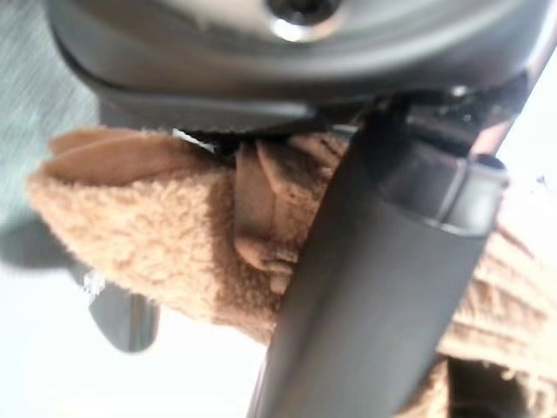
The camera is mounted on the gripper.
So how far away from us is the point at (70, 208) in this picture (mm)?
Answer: I'd estimate 77 mm.
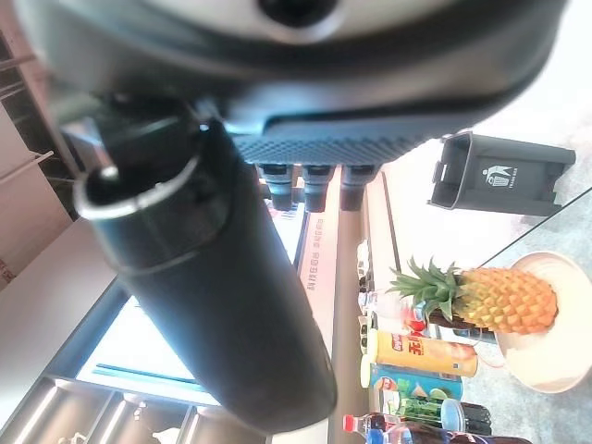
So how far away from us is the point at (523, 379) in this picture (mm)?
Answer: I'd estimate 399 mm.
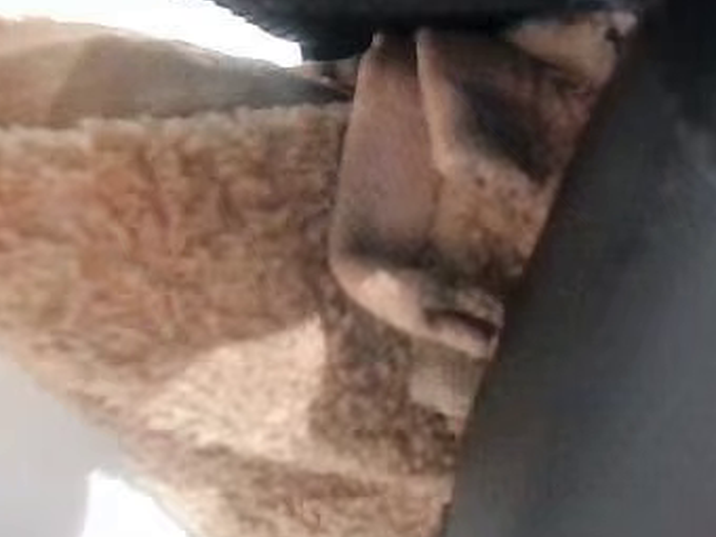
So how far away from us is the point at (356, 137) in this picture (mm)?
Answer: I'd estimate 71 mm.
